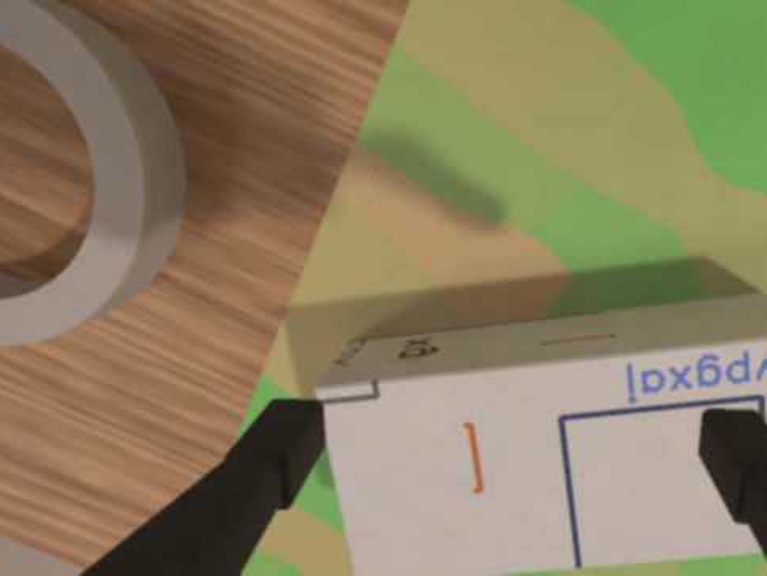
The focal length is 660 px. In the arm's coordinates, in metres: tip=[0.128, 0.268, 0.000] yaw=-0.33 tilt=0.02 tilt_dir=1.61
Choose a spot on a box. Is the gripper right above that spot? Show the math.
Box: pixel (560, 436)
Going straight down, the gripper lands at: (514, 299)
Error right in the picture ≈ 0.013 m
Error up in the picture ≈ -0.026 m
Picture right, in the arm's axes = (cos(yaw), sin(yaw)) = (cos(-0.33), sin(-0.33)) = (0.946, -0.324)
Picture up, in the arm's axes = (-sin(yaw), cos(yaw)) = (0.324, 0.946)
Move = error right × picture right + error up × picture up = 0.013 × (0.946, -0.324) + (-0.026) × (0.324, 0.946) = (0.004, -0.029) m
Goal = tip + move = (0.128, 0.268) + (0.004, -0.029) = (0.132, 0.239) m
Distance to move = √(0.004² + (-0.029)²) = 0.029 m
Lined up (within 0.02 m)? 0.029 ≥ 0.02, so no
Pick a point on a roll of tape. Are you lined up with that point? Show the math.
Roll of tape: pixel (122, 170)
Going straight down, the gripper lands at: (514, 299)
Error right in the picture ≈ -0.111 m
Error up in the picture ≈ 0.042 m
Picture right, in the arm's axes = (cos(yaw), sin(yaw)) = (cos(-0.33), sin(-0.33)) = (0.946, -0.324)
Picture up, in the arm's axes = (-sin(yaw), cos(yaw)) = (0.324, 0.946)
Move = error right × picture right + error up × picture up = -0.111 × (0.946, -0.324) + 0.042 × (0.324, 0.946) = (-0.091, 0.076) m
Goal = tip + move = (0.128, 0.268) + (-0.091, 0.076) = (0.037, 0.344) m
Distance to move = √((-0.091)² + 0.076²) = 0.119 m
Lined up (within 0.02 m)? 0.119 ≥ 0.02, so no
